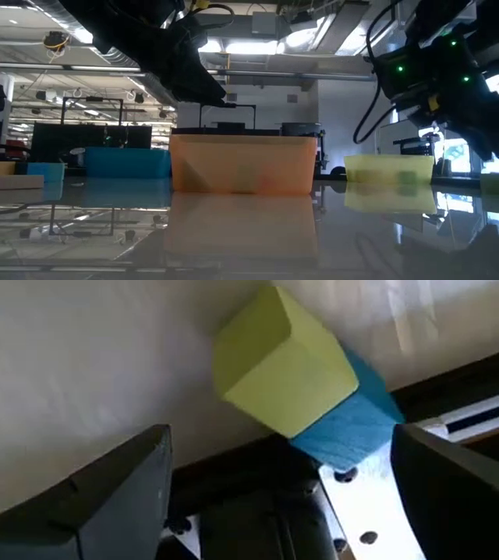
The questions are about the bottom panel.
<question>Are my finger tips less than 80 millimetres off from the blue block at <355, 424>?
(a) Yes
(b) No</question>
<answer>a</answer>
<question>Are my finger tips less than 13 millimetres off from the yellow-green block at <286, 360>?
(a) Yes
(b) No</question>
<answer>b</answer>
